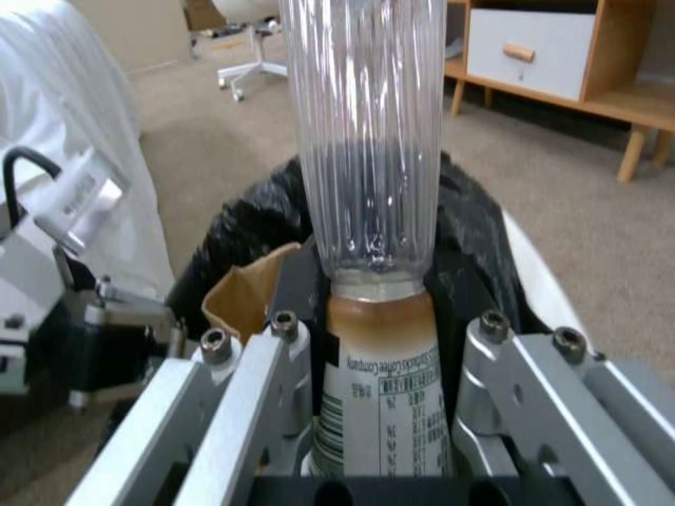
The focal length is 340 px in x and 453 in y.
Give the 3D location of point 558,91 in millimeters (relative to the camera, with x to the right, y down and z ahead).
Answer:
(723, -401, 1117)

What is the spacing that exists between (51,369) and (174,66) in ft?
11.718

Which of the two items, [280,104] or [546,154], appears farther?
[280,104]

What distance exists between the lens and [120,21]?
9.407 ft

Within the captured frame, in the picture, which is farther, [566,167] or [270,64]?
[270,64]

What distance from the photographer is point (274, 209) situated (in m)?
0.197

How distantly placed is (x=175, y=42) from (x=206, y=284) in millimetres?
3656

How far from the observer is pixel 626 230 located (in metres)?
0.880

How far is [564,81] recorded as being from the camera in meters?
1.095

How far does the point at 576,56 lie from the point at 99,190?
1.297 metres

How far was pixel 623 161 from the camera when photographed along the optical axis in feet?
3.376

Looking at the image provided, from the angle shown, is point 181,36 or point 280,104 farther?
point 181,36

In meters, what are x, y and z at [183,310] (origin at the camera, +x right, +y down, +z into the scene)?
(-0.101, 0.028, 0.221)

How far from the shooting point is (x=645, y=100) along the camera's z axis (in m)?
1.007

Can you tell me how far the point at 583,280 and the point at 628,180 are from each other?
465 millimetres

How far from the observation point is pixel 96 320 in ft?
0.550

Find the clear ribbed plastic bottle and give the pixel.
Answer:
(368, 140)

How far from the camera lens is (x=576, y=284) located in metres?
0.771
